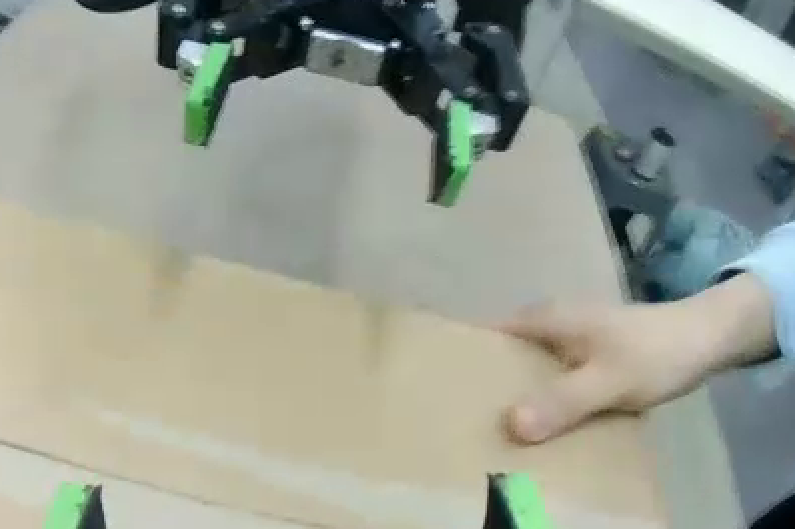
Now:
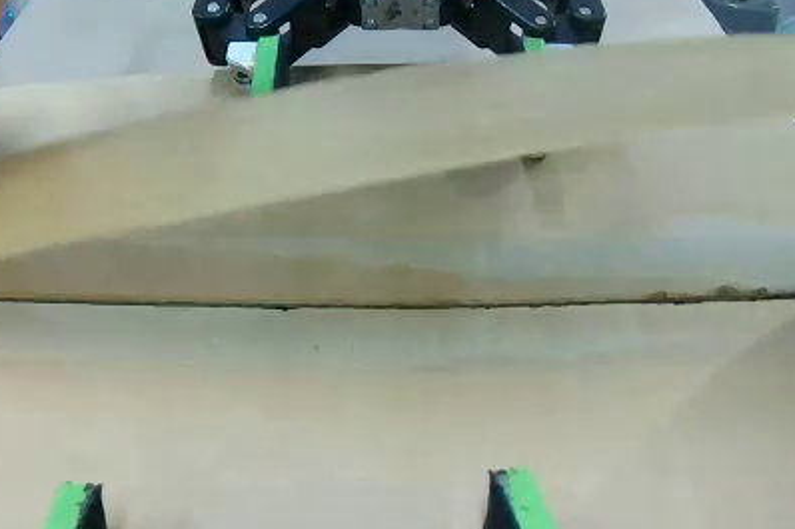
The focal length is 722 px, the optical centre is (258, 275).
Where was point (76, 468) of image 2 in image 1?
out of view
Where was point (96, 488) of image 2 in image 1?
on the gripper
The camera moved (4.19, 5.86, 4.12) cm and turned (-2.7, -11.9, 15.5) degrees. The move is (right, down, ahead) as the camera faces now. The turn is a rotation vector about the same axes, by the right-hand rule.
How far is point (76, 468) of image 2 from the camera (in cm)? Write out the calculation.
In image 1: out of view, so can't triangulate
Depth by eye ≈ 16.0 cm
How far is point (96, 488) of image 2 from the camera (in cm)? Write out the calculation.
In image 1: it moves with the camera, so can't triangulate
Depth by eye ≈ 13.7 cm
